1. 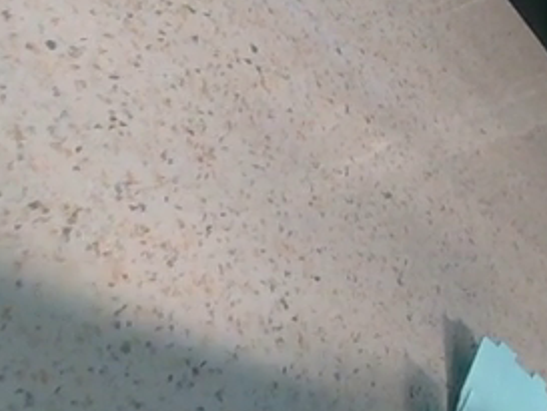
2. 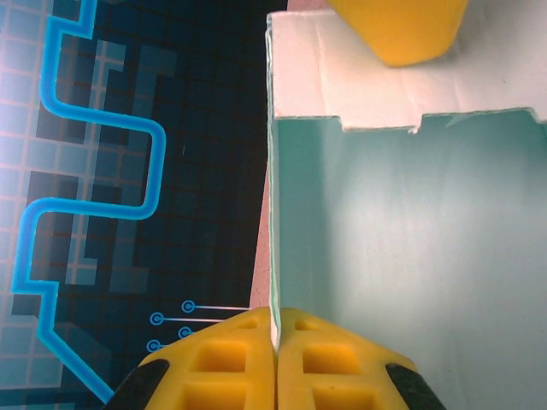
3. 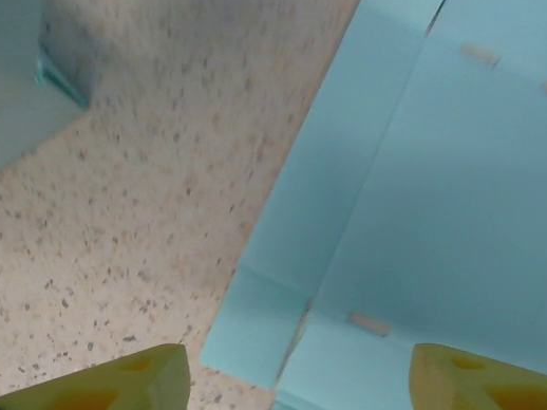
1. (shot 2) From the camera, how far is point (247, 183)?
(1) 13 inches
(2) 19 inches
(2) 19 inches
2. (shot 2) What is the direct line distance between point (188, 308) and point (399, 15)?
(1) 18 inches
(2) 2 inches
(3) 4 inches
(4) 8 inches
(1) 18 inches
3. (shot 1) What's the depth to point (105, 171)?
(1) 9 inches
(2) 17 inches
(1) 9 inches
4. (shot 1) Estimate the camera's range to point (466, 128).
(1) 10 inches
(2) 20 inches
(2) 20 inches
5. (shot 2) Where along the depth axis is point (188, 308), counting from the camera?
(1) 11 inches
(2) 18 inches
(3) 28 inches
(2) 18 inches
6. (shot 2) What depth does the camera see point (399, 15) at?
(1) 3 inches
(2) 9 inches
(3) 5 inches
(1) 3 inches
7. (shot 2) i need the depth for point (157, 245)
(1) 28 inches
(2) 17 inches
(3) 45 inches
(2) 17 inches
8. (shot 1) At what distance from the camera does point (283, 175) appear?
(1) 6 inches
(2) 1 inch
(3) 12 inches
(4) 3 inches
(3) 12 inches
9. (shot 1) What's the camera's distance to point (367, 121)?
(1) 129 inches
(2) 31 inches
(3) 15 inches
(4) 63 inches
(3) 15 inches
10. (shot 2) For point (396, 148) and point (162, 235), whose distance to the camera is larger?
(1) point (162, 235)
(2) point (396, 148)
(1) point (162, 235)
